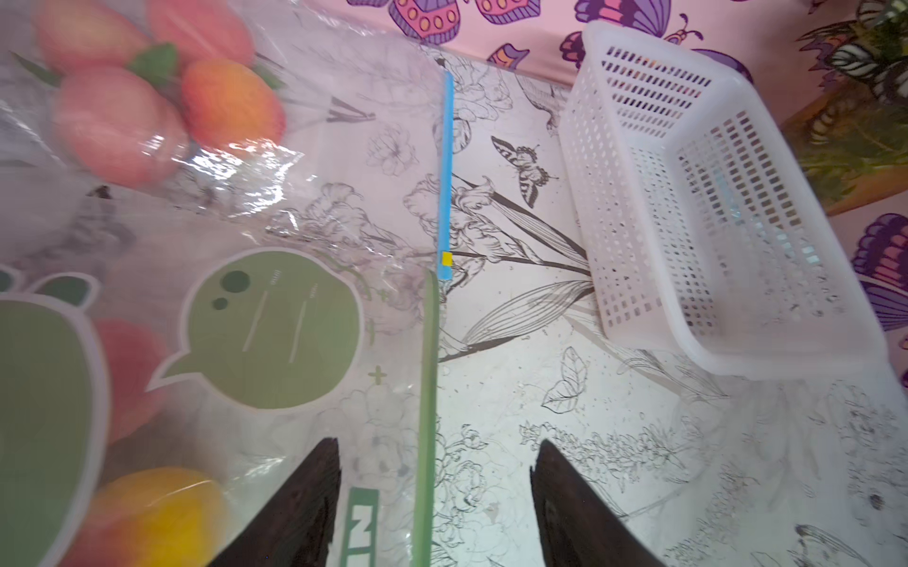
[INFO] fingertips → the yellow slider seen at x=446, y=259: 22.1 cm
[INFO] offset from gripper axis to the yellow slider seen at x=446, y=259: right by 0.7 cm and down by 3.5 cm
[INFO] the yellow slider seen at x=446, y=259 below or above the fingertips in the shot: above
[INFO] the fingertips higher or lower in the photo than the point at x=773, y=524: higher
